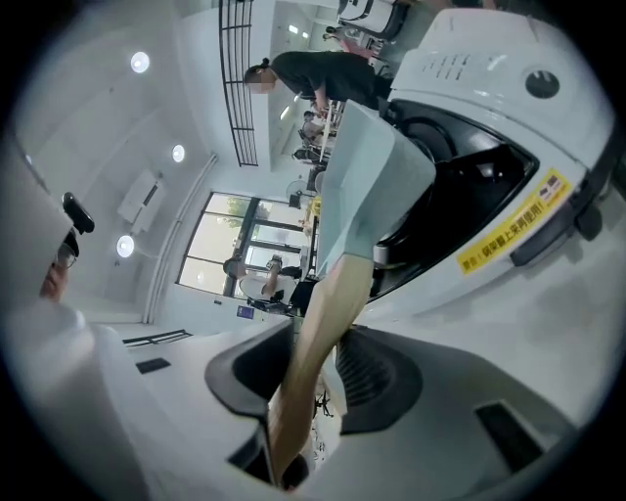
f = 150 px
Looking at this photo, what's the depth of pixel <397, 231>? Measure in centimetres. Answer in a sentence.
Pixel <397, 231> is at a depth of 13.9 centimetres.
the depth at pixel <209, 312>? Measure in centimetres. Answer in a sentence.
The distance from the camera to pixel <209, 312> is 355.1 centimetres.
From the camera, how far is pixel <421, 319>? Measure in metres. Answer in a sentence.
In this image, the depth of pixel <421, 319> is roughly 0.167 metres.
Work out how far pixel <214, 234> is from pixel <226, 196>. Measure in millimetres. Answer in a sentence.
The real-world distance between pixel <214, 234> and pixel <226, 196> is approximately 1599 millimetres.
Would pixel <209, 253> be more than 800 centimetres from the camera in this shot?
No
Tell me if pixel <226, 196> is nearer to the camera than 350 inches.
Yes
